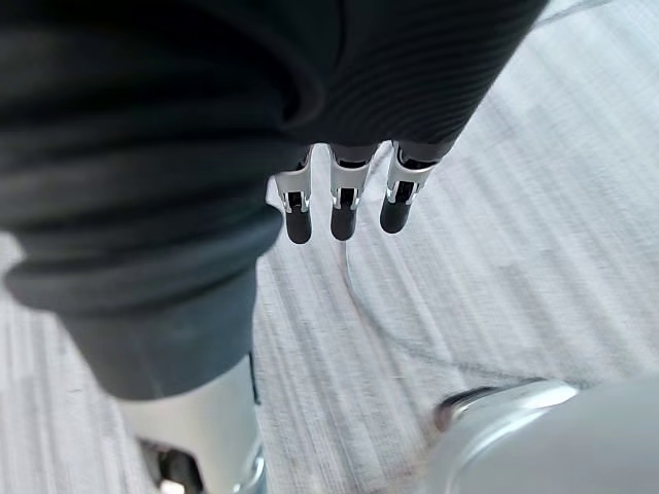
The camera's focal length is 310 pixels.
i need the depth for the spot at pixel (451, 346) Estimated at 488 mm.
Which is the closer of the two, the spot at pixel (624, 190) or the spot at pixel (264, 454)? That's the spot at pixel (624, 190).
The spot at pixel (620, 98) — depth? Close to 470 mm.
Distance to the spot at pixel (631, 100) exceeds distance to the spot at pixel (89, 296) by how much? About 403 mm further away.
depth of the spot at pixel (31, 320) About 796 mm.
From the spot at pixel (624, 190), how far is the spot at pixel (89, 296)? About 633 mm.
